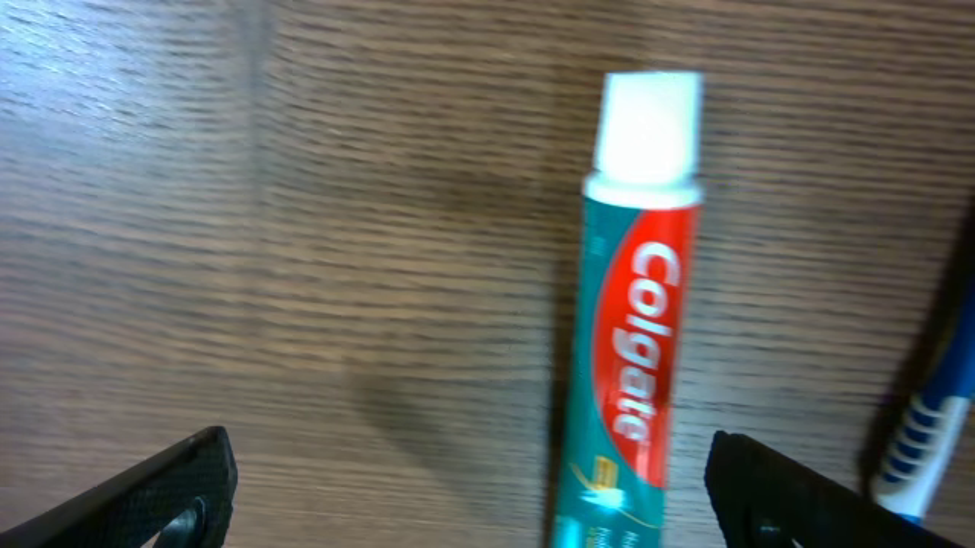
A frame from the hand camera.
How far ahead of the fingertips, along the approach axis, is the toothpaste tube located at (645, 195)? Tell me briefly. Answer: Estimated 0.6 inches.
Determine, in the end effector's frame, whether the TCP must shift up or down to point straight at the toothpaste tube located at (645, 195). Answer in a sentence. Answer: Move the gripper up.
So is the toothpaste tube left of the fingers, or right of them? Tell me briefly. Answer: Hmm, right.
